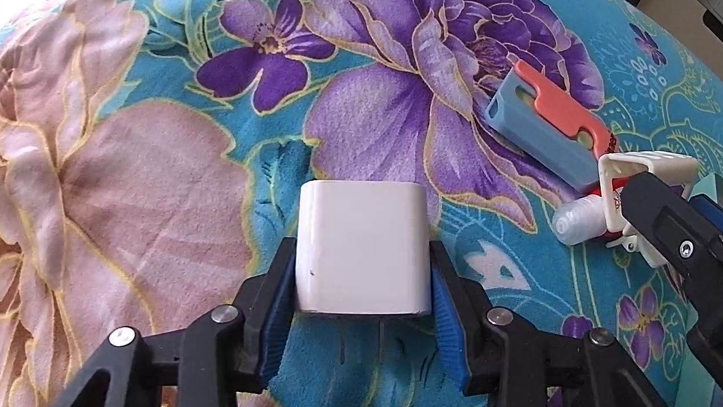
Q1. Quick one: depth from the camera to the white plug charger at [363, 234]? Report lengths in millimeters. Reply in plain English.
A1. From where the picture was taken, the white plug charger at [363, 234] is about 104 millimeters away.

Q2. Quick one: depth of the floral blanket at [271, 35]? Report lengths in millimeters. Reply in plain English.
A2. From where the picture was taken, the floral blanket at [271, 35] is about 168 millimeters away.

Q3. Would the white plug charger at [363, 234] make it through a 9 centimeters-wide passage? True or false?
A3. true

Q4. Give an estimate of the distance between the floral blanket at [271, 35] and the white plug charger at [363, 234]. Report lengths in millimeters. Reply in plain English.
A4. A straight line from the floral blanket at [271, 35] to the white plug charger at [363, 234] would be 116 millimeters long.

